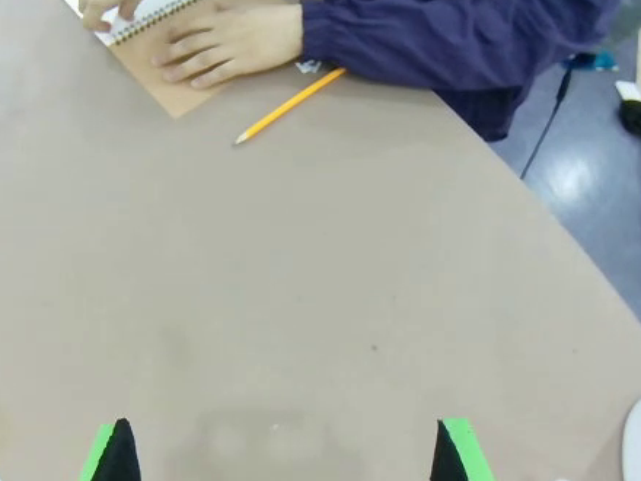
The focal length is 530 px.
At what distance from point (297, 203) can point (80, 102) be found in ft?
0.866

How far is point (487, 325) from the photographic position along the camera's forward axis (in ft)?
1.597

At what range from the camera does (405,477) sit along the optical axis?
0.423 m

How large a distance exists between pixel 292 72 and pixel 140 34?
18.6cm

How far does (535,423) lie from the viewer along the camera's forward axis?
0.456 metres

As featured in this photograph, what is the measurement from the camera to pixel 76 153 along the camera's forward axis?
0.499 meters

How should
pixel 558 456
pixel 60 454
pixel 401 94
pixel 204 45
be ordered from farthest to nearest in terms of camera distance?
pixel 401 94
pixel 204 45
pixel 558 456
pixel 60 454

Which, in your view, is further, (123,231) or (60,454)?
(123,231)

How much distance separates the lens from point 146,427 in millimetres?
410

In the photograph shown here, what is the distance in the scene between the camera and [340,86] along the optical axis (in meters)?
0.570

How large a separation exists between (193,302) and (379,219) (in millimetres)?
194

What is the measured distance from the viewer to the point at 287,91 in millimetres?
559

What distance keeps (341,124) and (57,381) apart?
376 millimetres

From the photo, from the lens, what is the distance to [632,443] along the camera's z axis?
1.433ft

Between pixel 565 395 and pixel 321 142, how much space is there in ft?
1.165

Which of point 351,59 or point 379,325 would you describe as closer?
point 379,325

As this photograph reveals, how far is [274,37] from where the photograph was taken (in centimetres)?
52.8

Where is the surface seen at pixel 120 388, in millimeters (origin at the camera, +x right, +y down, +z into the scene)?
(-172, 125, 420)

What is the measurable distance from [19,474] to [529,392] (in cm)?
47.5

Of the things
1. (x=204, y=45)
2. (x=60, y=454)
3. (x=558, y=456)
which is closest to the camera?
(x=60, y=454)

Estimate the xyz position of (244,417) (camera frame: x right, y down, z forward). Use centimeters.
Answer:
(-6.4, 14.9, 42.6)

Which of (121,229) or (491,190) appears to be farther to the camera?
(491,190)

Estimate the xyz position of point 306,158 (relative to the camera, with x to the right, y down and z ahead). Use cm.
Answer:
(-1.3, -8.3, 52.9)
